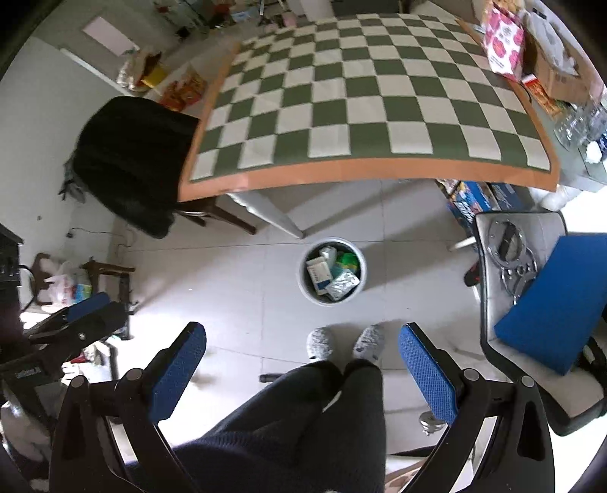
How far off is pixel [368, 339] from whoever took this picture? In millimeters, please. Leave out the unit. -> 941
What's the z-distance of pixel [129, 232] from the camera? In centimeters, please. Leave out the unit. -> 172.5
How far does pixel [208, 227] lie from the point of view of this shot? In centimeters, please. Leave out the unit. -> 140.0
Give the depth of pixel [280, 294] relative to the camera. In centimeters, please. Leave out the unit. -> 117.3
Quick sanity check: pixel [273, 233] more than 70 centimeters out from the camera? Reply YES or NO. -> YES
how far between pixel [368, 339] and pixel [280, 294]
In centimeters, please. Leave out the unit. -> 48.8
